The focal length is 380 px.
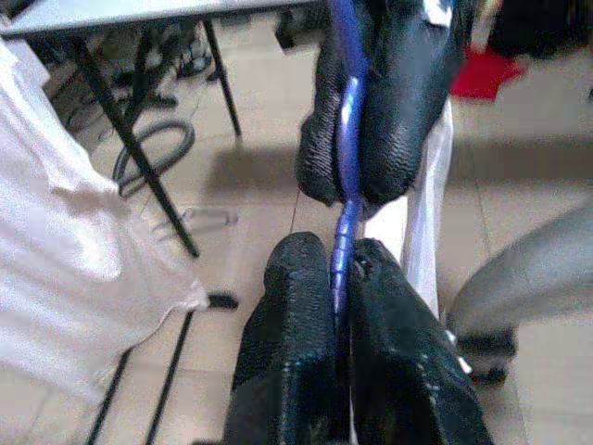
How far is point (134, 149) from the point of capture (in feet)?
2.667

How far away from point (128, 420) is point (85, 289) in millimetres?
368

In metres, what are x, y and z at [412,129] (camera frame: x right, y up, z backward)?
(0.026, 0.022, -0.085)

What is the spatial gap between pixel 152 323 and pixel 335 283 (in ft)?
3.397

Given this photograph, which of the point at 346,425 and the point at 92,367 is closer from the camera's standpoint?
the point at 346,425

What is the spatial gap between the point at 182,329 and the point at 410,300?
103.6 cm

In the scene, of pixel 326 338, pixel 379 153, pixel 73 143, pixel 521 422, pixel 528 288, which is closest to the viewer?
pixel 326 338

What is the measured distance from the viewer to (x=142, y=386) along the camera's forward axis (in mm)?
943

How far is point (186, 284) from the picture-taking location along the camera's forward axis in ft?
3.128

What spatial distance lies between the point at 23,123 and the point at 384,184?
59.0cm

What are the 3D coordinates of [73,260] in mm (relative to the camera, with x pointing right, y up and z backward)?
(-422, -65, -698)

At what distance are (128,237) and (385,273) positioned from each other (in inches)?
30.34

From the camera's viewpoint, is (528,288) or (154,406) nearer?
(528,288)

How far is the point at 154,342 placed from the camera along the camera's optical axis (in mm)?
1010

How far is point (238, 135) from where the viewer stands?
1469 mm

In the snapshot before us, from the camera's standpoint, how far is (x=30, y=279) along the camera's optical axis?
26.17 inches

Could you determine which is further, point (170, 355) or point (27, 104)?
point (170, 355)

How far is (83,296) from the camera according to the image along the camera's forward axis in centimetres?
76.7

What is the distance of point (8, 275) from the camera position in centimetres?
63.5

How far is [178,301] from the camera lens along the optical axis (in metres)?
0.995

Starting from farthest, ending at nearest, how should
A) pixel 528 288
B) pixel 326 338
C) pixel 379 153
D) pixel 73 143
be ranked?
pixel 73 143 > pixel 528 288 > pixel 379 153 > pixel 326 338

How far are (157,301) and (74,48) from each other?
23.37 inches

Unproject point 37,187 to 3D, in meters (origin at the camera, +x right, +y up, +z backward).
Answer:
(-0.410, 0.059, -0.583)
